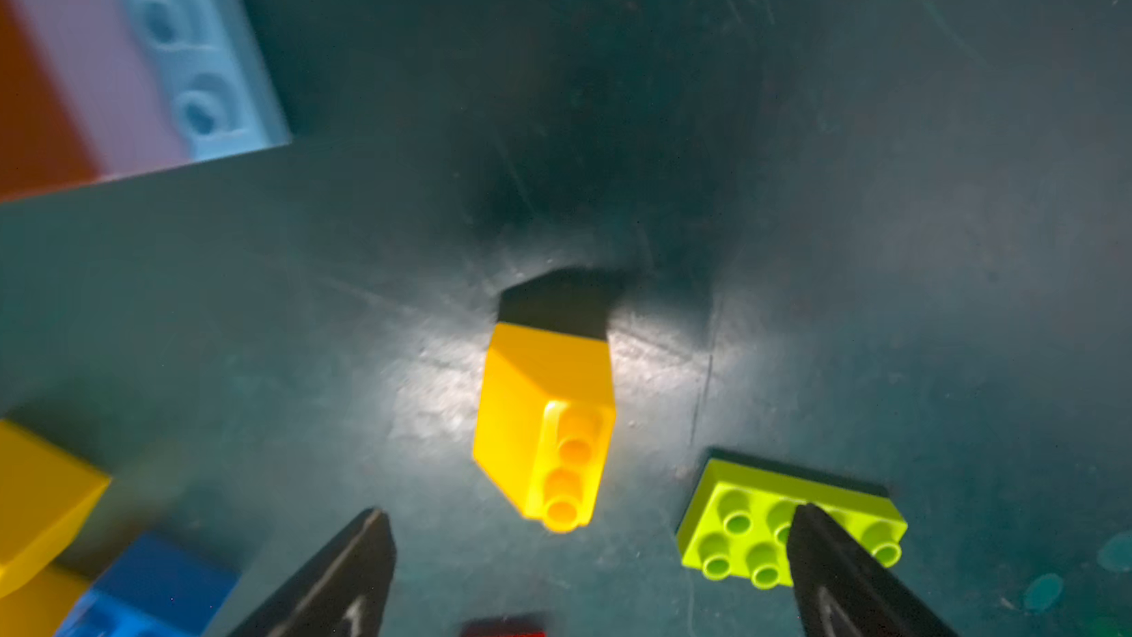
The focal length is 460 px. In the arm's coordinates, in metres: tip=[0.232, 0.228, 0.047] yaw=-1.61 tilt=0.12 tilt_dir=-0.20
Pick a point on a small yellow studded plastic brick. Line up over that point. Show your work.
Small yellow studded plastic brick: at (546, 428)
Going straight down, the gripper lands at: (578, 513)
Offset right in the picture ~ -0.007 m
Offset up in the picture ~ 0.019 m
Picture right, in the arm's axes = (cos(yaw), sin(yaw)) = (cos(-1.61), sin(-1.61)) = (-0.039, -0.999)
Picture up, in the arm's axes = (-sin(yaw), cos(yaw)) = (0.999, -0.039)
Move = offset right * picture right + offset up * picture up = -0.007 * (-0.039, -0.999) + 0.019 * (0.999, -0.039) = (0.019, 0.006) m
Target = tip + move = (0.232, 0.228) + (0.019, 0.006) = (0.251, 0.234) m
Distance to move = sqrt(0.019**2 + 0.006**2) = 0.01992 m
Lined up before moving (within 0.02 m)? 0.01992 < 0.02, so yes
